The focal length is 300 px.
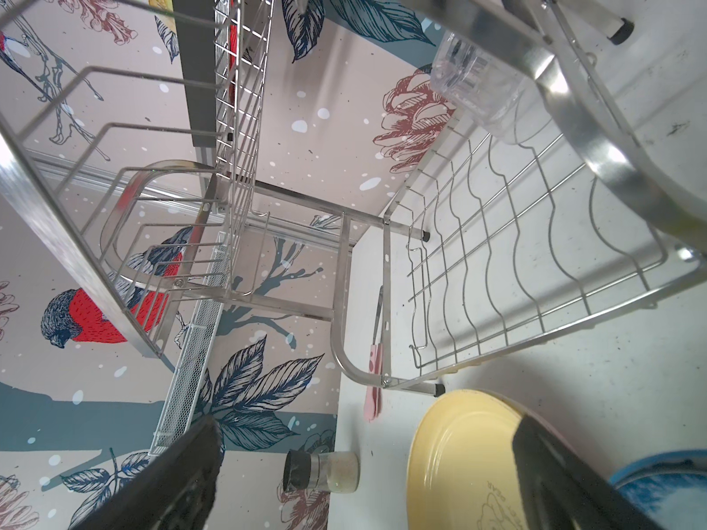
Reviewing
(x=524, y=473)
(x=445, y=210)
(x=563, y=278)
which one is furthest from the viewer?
(x=445, y=210)

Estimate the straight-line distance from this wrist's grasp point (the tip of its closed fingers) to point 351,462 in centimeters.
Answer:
55.6

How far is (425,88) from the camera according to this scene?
19.62 inches

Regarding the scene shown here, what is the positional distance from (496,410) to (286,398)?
2.092ft

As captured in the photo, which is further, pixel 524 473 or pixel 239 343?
pixel 239 343

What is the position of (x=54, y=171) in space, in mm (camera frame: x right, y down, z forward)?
(-714, -210, 745)

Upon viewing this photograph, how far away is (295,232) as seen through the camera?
90.5cm

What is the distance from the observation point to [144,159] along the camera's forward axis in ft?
2.395

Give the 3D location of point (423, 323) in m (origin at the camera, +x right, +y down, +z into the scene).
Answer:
(0.108, 0.083, 0.449)

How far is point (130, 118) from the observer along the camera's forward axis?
0.630m

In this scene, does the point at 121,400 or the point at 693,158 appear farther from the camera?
the point at 121,400

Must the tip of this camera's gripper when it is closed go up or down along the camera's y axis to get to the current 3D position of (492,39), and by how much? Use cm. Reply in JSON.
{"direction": "up", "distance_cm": 13.8}

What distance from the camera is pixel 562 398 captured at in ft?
0.770

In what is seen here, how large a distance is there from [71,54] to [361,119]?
1.650ft

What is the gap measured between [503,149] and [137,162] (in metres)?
0.808

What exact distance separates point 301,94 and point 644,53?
47.6 centimetres

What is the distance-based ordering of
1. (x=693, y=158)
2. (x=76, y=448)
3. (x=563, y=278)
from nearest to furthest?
1. (x=693, y=158)
2. (x=563, y=278)
3. (x=76, y=448)

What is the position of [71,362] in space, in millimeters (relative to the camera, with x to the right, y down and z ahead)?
(-595, 192, 662)

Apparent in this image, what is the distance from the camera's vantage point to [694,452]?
0.334 ft

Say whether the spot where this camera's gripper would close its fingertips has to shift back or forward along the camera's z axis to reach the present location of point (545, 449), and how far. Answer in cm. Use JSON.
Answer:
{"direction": "back", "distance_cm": 1.9}

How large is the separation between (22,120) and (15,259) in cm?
27.9

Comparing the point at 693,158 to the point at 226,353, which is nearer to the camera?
the point at 693,158

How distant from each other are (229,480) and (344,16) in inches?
34.19

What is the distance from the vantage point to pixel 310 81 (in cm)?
52.1

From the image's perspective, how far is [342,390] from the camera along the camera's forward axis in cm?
73.1

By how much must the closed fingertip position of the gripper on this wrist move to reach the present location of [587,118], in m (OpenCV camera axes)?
(0.084, -0.101, 0.012)

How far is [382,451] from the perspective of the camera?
1.615ft
